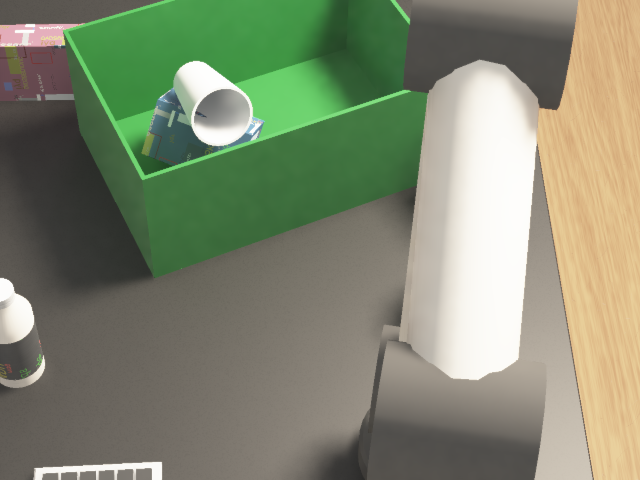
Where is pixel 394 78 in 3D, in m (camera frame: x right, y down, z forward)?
(0.094, -0.203, 1.686)

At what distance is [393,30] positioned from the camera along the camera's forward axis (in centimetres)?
163.8

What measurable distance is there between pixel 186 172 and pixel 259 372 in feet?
0.77

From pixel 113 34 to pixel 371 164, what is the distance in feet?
1.14

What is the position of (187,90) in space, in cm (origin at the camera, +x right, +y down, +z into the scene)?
(-15.1, -17.0, 152.6)

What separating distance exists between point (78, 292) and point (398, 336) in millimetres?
436

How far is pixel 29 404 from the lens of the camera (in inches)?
56.80

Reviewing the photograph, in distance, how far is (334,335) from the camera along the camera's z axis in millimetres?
1508

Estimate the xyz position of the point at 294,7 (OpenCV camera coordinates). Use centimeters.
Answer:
(-3.2, -29.6, 170.7)

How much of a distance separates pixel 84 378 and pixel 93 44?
40.8 centimetres

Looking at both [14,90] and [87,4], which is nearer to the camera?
[14,90]

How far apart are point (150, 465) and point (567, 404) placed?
45.3 centimetres

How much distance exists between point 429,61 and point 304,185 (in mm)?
595

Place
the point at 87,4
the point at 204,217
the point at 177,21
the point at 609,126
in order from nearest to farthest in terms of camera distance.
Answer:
the point at 204,217, the point at 177,21, the point at 87,4, the point at 609,126

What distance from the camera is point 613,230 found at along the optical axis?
9.180 ft

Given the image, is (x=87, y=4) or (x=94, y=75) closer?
(x=94, y=75)

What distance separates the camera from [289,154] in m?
1.50

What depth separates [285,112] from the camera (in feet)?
5.66

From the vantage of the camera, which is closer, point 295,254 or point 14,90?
point 295,254

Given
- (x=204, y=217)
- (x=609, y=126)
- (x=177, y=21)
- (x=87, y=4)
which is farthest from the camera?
(x=609, y=126)

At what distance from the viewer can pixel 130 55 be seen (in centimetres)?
164.1

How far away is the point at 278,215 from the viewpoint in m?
1.57

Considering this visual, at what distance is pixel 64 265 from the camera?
1564 mm
